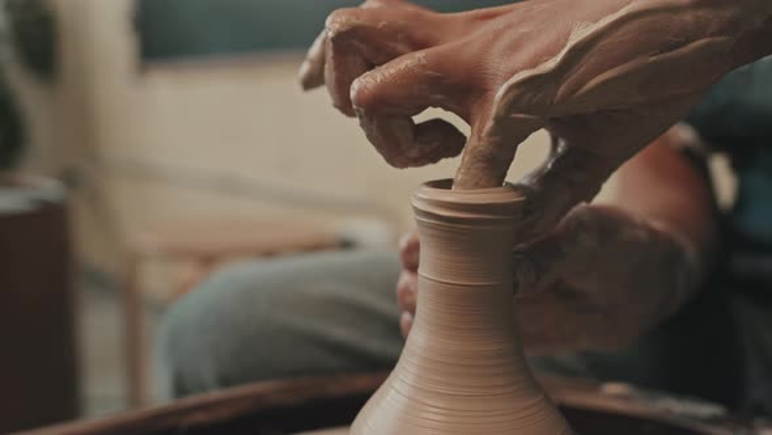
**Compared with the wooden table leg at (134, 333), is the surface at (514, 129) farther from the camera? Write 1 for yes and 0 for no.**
0

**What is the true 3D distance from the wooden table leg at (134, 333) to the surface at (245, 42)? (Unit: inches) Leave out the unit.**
20.8

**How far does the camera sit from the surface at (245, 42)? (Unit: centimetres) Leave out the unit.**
196.7

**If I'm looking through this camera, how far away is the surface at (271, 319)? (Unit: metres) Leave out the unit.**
0.873

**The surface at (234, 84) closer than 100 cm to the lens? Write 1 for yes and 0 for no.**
0

